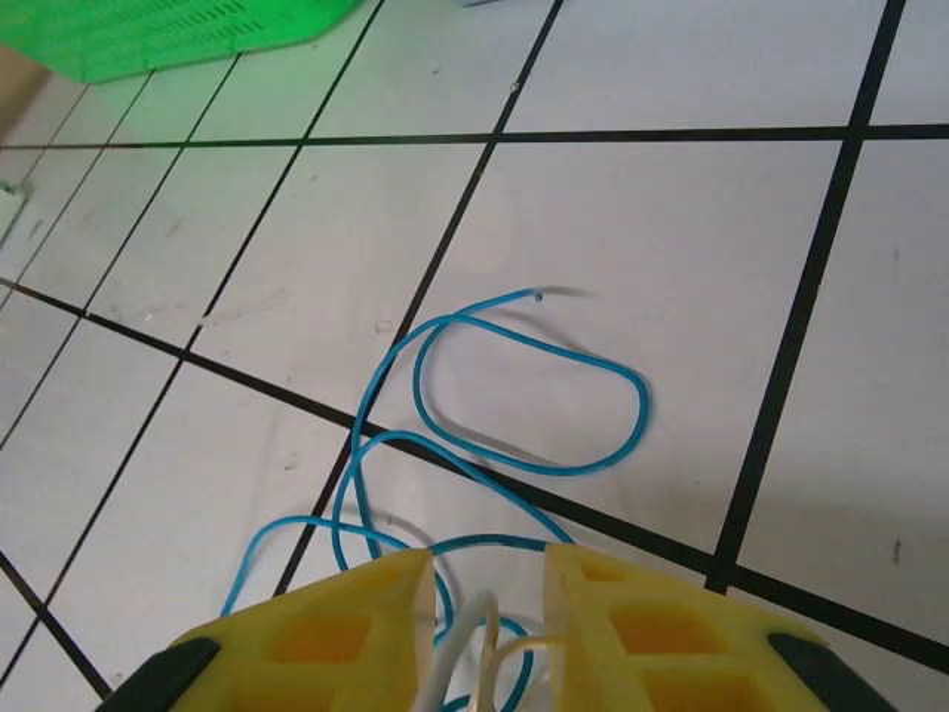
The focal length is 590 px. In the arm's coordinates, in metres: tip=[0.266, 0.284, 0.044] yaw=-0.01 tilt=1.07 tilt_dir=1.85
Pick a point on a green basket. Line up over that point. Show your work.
Green basket: at (91, 40)
Where the gripper would land: (565, 604)
Gap right in the image ≈ -0.239 m
Gap up in the image ≈ 0.316 m
Image right, in the arm's axes = (cos(yaw), sin(yaw)) = (cos(-0.01), sin(-0.01)) = (1.000, -0.010)
Image up, in the arm's axes = (-sin(yaw), cos(yaw)) = (0.010, 1.000)
Move = gap right × image right + gap up × image up = -0.239 × (1.000, -0.010) + 0.316 × (0.010, 1.000) = (-0.236, 0.318) m
Target = tip + move = (0.266, 0.284) + (-0.236, 0.318) = (0.030, 0.602) m
Length of the move = √((-0.236)² + 0.318²) = 0.396 m
Lined up before the move (within 0.02 m)? 0.396 ≥ 0.02, so no
